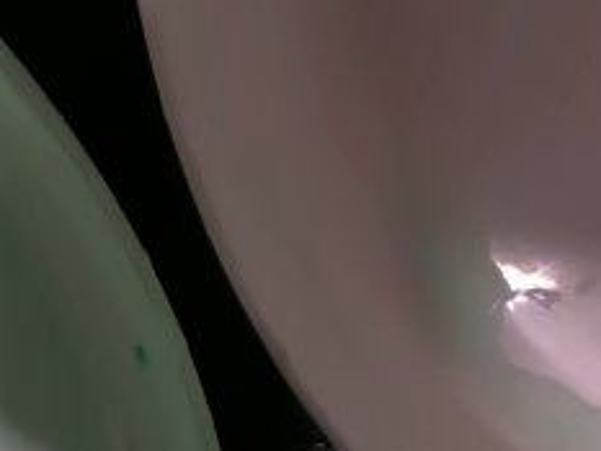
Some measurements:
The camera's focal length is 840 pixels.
Guess how far the point at 370,356 is from the lens.
A: 186 millimeters
B: 91 millimeters
C: 380 millimeters
D: 45 millimeters
B
Guess how far the point at 542,300 is from the lens.
A: 93 millimeters
B: 48 millimeters
A
Guess how far the point at 50,279 is from the lens.
A: 88 millimeters
B: 179 millimeters
C: 736 millimeters
D: 363 millimeters
A
Guess how far the point at 287,114 is from the lens.
A: 84 millimeters
B: 45 millimeters
C: 24 millimeters
A
Guess how far the point at 47,173 is from the lens.
A: 84 millimeters
B: 164 millimeters
A
Guess how far the point at 452,19 is from the lens.
A: 125 millimeters
B: 83 millimeters
B
How far is the point at 65,161 from where the picture was taken?
A: 140 millimeters
B: 235 millimeters
C: 84 millimeters
C
Please give distance of the point at 452,19 from the point at 287,114.
18 millimeters
